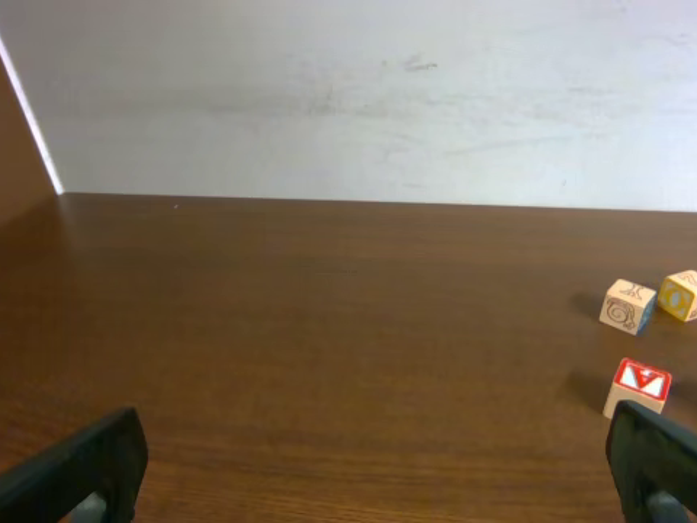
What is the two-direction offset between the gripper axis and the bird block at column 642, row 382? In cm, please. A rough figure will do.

Right 17 cm and down 13 cm.

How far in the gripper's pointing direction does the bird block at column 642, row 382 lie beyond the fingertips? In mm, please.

Approximately 162 mm.

